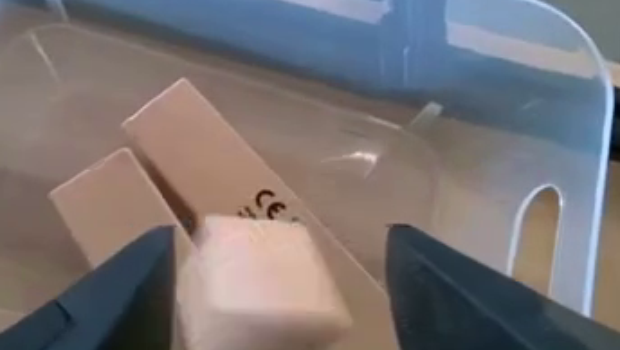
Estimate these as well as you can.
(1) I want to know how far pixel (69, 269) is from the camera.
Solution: It's about 20.3 cm away.
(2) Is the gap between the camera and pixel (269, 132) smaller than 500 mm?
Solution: yes
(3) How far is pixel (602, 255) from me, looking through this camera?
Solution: I'd say 23.6 cm.
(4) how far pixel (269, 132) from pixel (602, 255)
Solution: Looks like 13.3 cm.
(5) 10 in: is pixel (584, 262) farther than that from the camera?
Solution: no
